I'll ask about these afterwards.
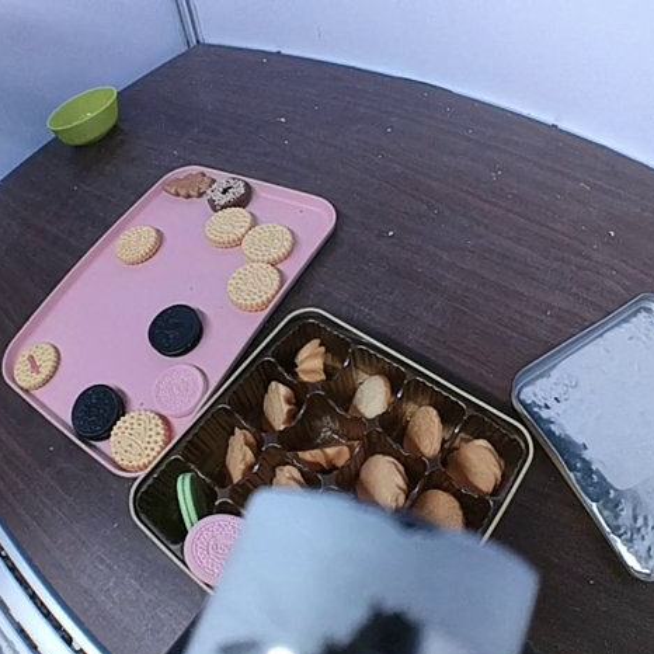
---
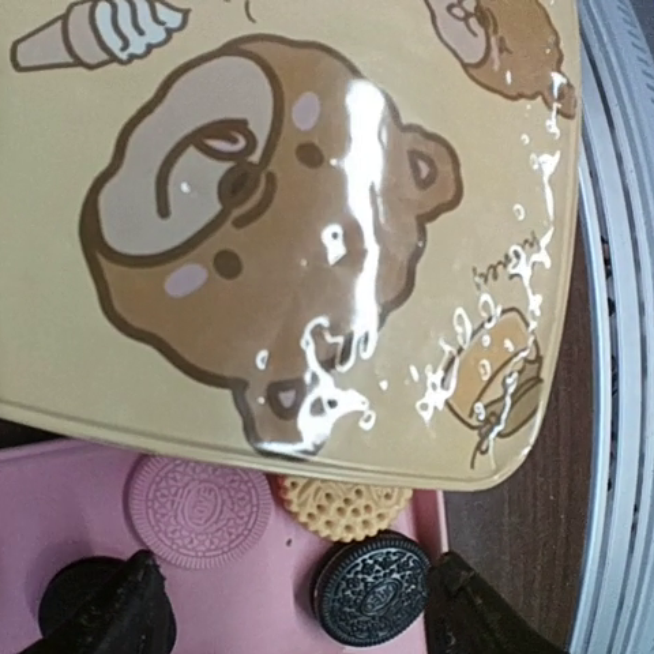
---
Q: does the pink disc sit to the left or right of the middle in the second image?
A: left
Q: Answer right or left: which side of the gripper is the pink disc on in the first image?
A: left
